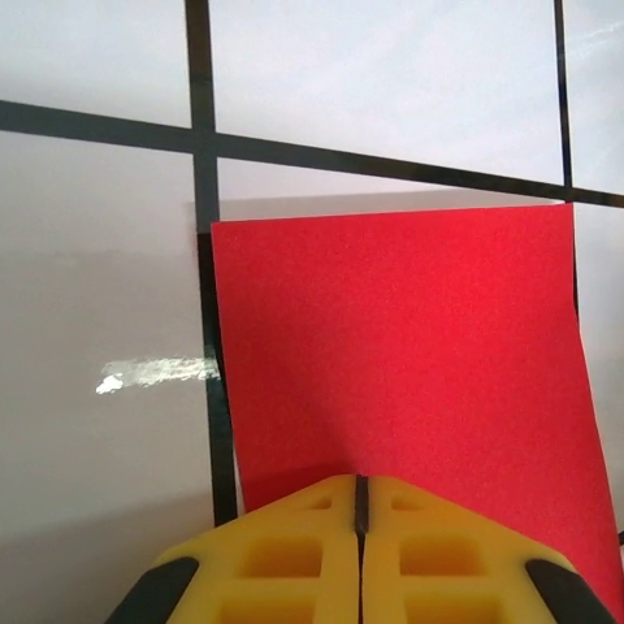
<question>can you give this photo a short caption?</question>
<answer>a yellow gripper reaches over a red sheet on white tiles with dark lines between them.</answer>
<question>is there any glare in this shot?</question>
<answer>yes, a bright reflection on the left</answer>
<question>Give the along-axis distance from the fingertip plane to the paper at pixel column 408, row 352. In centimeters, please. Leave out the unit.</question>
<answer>2.1</answer>
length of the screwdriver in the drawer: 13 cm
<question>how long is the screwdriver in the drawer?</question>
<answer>the screwdriver in the drawer is 13 cm long.</answer>
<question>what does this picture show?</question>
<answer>it shows a flat red sheet, probably paper, lying on glossy white tiles with dark lines between them, with a yellow gripper at the bottom edge.</answer>
